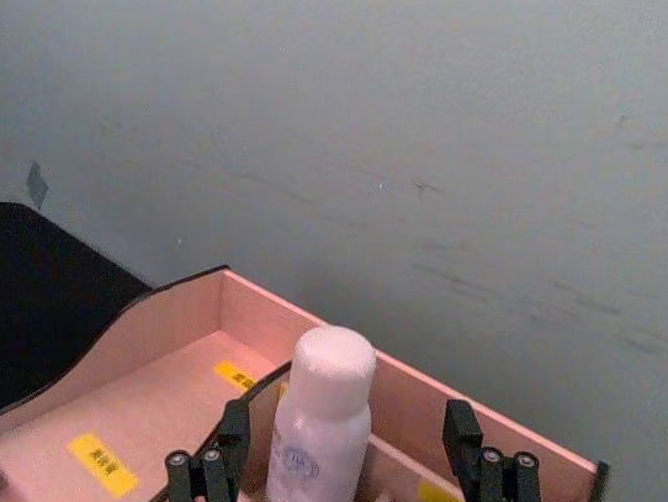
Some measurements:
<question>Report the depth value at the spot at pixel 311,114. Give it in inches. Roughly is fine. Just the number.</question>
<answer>15</answer>
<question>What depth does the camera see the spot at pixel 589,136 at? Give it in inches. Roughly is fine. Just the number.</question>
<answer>11</answer>
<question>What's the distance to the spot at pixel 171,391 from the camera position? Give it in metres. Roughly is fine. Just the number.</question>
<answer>0.32</answer>
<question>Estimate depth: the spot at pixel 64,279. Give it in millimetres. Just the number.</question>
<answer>580</answer>
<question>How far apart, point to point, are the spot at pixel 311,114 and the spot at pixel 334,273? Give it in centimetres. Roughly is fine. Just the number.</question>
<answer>13</answer>
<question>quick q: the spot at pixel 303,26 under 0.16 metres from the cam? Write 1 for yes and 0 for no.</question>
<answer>0</answer>
